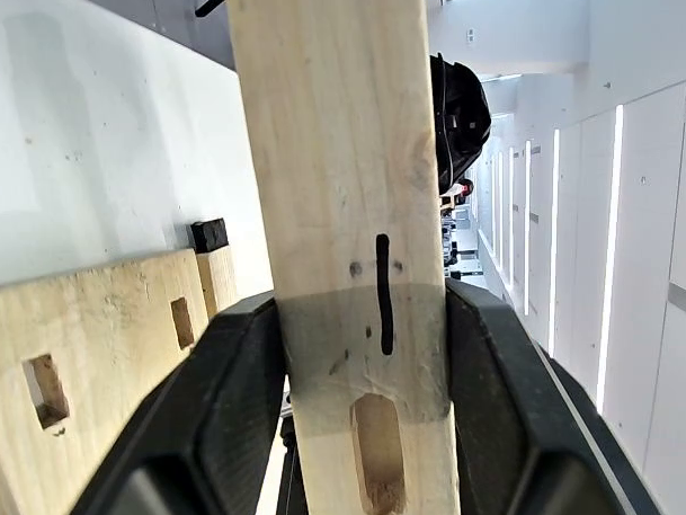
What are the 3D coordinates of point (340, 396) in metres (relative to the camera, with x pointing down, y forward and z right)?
(0.034, 0.082, -0.001)

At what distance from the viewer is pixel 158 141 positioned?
27.9 centimetres

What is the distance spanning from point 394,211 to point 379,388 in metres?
0.042

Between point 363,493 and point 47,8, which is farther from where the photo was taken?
point 47,8

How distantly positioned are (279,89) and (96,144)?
0.696 ft

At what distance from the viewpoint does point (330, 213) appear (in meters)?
0.079

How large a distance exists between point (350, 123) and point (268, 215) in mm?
28

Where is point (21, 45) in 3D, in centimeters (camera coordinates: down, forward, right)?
(-11.6, 19.6, -17.6)

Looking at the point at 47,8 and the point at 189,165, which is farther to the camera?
the point at 189,165

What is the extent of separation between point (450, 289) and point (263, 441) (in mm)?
55

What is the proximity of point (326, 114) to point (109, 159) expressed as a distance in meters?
0.223

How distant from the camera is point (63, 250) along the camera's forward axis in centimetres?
20.2

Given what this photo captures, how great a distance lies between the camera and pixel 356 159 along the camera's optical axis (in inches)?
3.05

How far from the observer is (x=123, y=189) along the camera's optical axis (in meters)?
0.244

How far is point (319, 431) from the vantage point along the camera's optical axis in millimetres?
84

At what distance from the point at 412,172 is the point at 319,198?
22 millimetres

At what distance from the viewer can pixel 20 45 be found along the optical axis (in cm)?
19.5

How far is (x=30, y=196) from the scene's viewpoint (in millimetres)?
191

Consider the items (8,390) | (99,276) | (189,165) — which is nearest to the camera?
(8,390)

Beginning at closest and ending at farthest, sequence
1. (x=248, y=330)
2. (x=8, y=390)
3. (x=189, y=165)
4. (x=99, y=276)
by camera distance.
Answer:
(x=248, y=330)
(x=8, y=390)
(x=99, y=276)
(x=189, y=165)

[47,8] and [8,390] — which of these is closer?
[8,390]

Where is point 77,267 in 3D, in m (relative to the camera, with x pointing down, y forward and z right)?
(0.006, 0.209, -0.156)

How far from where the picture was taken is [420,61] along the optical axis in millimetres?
76
